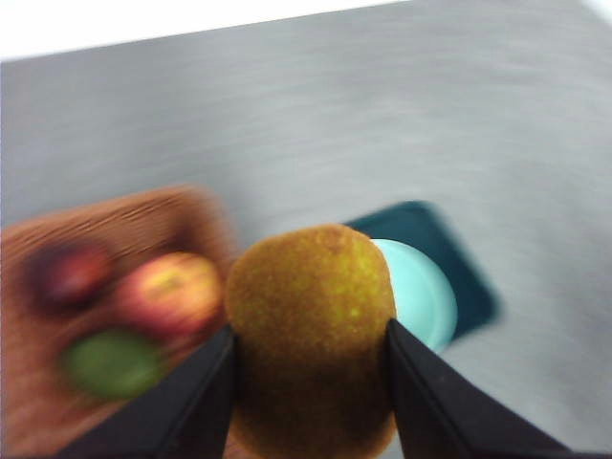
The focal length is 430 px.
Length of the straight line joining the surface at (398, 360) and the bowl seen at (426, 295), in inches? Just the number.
15.0

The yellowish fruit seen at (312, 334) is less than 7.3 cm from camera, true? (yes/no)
No

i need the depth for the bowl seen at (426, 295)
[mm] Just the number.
466

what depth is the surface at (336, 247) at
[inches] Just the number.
4.6

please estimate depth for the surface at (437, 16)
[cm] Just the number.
74.0

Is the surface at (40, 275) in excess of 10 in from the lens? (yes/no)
Yes

